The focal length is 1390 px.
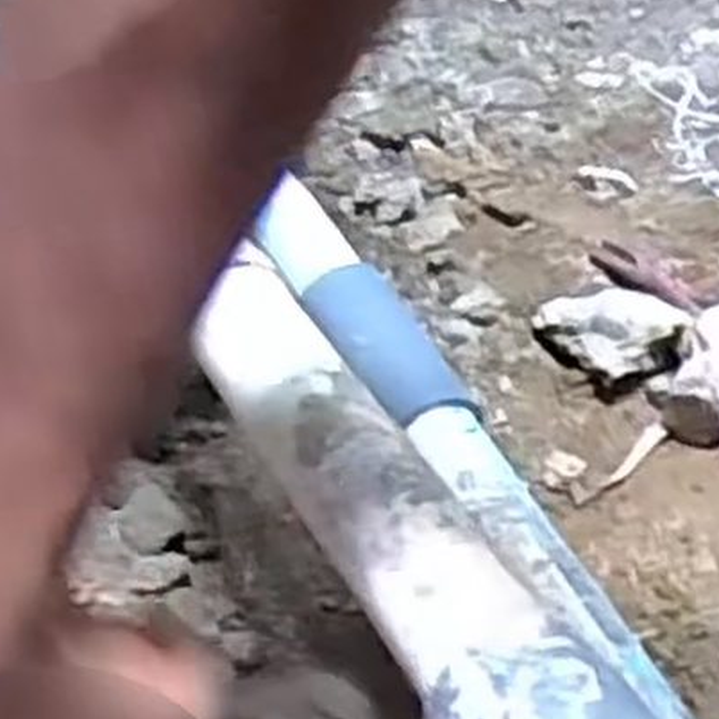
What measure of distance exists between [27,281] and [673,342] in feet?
1.601

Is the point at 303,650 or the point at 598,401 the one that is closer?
the point at 303,650

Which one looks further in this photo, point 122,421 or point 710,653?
point 710,653

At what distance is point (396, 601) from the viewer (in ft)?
1.297

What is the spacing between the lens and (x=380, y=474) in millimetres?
426

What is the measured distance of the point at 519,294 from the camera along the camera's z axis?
77.4 cm

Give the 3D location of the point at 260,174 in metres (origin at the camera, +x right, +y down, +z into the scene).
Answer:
(-0.023, -0.042, 0.315)

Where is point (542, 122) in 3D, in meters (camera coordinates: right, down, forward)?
(0.128, -0.166, 0.973)

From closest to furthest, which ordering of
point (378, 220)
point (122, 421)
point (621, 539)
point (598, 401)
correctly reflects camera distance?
1. point (122, 421)
2. point (621, 539)
3. point (598, 401)
4. point (378, 220)

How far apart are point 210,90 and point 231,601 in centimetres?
34.6

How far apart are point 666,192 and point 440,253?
19.7cm

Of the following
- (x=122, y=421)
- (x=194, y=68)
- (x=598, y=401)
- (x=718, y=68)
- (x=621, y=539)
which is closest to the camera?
(x=194, y=68)

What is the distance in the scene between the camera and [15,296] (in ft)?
0.999

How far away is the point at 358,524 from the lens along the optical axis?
41.8 cm

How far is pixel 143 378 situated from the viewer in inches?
12.52

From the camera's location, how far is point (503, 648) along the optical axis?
36.5 cm

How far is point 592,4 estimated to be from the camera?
1.163 m

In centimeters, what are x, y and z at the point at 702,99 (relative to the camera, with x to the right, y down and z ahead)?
(25.0, -19.0, 101.8)

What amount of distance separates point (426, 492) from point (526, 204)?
46.3 centimetres

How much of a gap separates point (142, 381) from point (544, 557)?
0.186 meters

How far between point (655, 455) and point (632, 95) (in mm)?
409

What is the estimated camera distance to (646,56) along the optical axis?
42.53 inches

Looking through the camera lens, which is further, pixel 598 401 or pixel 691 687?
pixel 598 401
